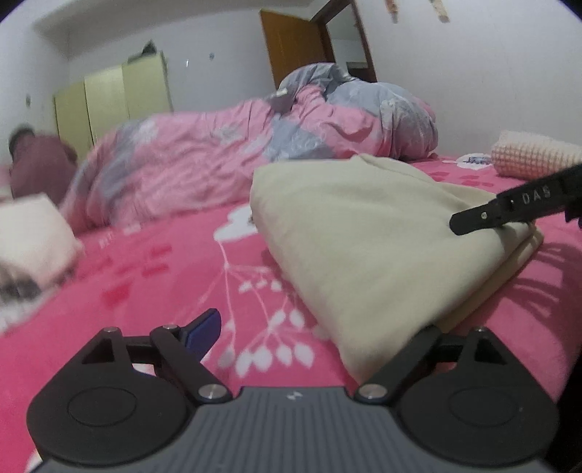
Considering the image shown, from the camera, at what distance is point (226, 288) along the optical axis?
256 mm

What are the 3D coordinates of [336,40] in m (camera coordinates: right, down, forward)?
(0.496, -2.335, 2.363)

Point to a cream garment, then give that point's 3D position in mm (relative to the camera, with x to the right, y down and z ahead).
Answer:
(367, 233), at (49, -9, 172)

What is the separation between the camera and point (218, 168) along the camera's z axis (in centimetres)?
68.2

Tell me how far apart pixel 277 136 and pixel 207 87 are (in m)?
2.11

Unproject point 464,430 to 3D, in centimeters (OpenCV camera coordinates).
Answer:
(3.7, 3.9, 3.8)

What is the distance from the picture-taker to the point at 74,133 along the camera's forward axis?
5.054ft

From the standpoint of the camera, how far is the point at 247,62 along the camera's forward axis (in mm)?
2221

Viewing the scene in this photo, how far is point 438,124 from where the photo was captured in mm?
1453

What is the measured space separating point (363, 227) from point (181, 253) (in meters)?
0.32

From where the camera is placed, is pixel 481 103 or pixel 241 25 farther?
pixel 241 25

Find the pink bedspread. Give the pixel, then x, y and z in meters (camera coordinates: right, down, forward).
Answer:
(153, 291), at (-0.163, 0.052, 0.284)

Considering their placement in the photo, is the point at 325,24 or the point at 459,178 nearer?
the point at 459,178

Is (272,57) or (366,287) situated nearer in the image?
(366,287)

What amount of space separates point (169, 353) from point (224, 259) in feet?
0.87

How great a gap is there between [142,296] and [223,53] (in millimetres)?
2777

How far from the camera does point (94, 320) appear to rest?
0.24m

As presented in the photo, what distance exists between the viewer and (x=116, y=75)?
155.6 centimetres

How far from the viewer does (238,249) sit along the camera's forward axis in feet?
1.18
